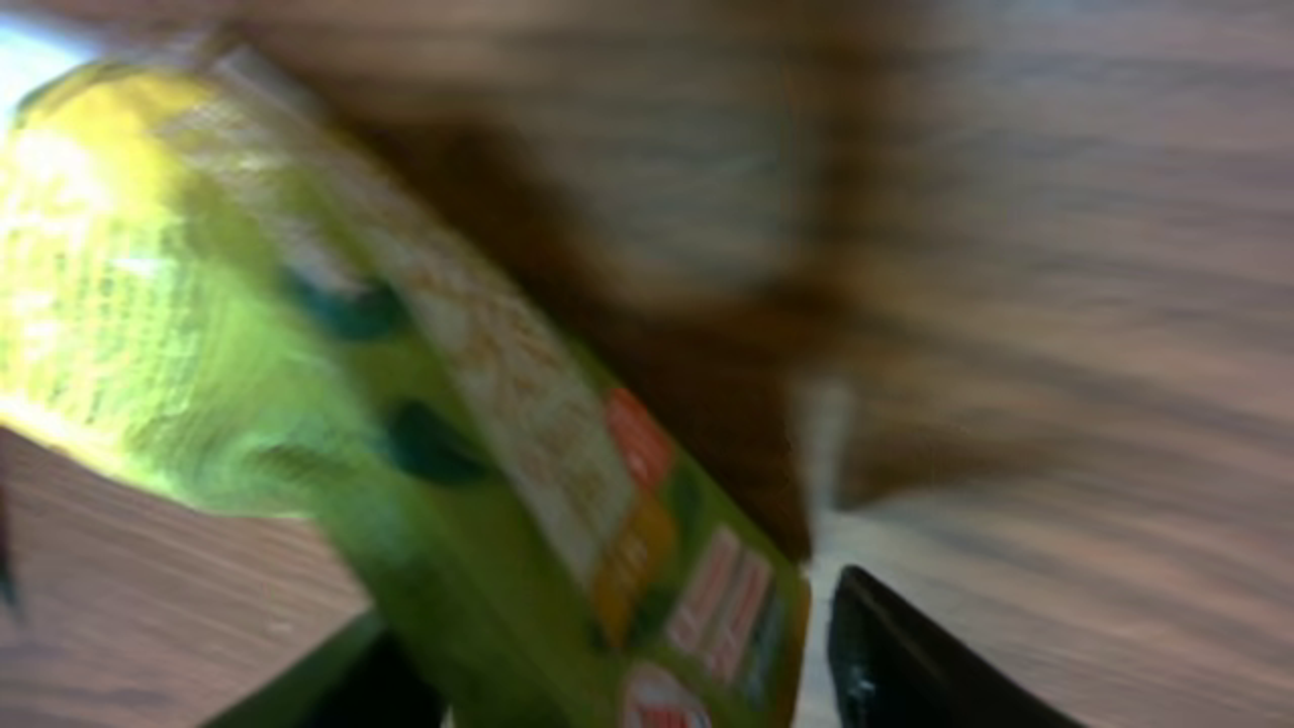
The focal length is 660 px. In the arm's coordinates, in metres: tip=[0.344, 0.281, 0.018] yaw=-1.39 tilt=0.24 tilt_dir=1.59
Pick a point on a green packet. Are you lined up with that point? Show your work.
Green packet: at (312, 371)
Going straight down, the gripper lands at: (673, 502)
Gap right in the picture: about -0.029 m
Gap up in the picture: about 0.042 m
Picture right, in the arm's axes = (cos(yaw), sin(yaw)) = (cos(-1.39), sin(-1.39)) = (0.180, -0.984)
Picture up, in the arm's axes = (-sin(yaw), cos(yaw)) = (0.984, 0.180)
Move = gap right * picture right + gap up * picture up = -0.029 * (0.180, -0.984) + 0.042 * (0.984, 0.180) = (0.036, 0.036) m
New position = tip + move = (0.344, 0.281) + (0.036, 0.036) = (0.380, 0.317) m
Length of the move = sqrt(0.036^2 + 0.036^2) = 0.051 m
Lined up (within 0.02 m)? 0.051 >= 0.02, so no
